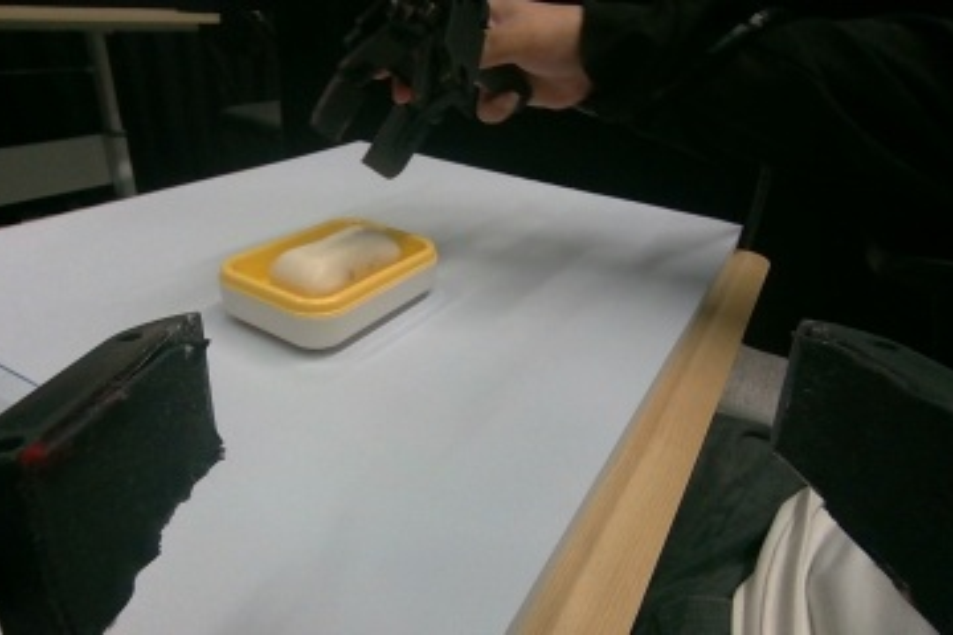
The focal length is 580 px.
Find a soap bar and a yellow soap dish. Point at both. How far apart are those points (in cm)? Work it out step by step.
Soap bar: pixel (329, 263), depth ≈ 35.1 cm
Yellow soap dish: pixel (313, 321), depth ≈ 31.5 cm
Difference in the image plane ≈ 3.5 cm
Depth difference = 35.1 − 31.5 = 3.6 cm
Distance = √(difference in the image plane² + depth difference²) = √(3.5² + 3.6²) = 5.0 cm
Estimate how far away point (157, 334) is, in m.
0.08
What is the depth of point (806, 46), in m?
0.34
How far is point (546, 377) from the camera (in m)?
0.33
